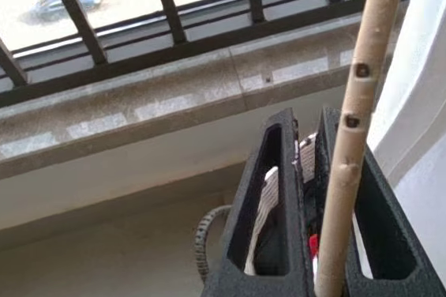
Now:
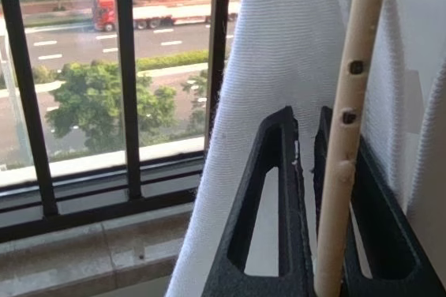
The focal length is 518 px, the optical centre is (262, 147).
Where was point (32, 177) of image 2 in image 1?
[159, 7]
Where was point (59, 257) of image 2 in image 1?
[192, 82]
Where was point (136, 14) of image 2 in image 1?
out of view
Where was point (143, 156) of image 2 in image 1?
out of view
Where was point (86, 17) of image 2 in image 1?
out of view
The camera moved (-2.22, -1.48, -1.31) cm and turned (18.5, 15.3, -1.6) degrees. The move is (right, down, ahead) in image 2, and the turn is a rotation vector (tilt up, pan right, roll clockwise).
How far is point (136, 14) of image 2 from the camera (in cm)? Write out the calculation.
Same point in image 1: out of view, so can't triangulate
Estimated depth ≈ 72.4 cm
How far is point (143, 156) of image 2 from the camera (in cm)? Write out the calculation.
Same point in image 1: out of view, so can't triangulate
Estimated depth ≈ 86.1 cm
